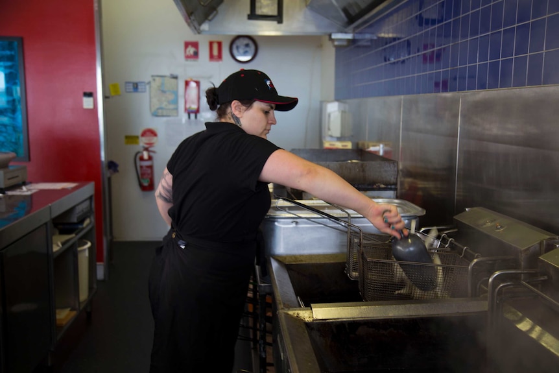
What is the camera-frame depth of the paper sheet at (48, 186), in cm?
350.0
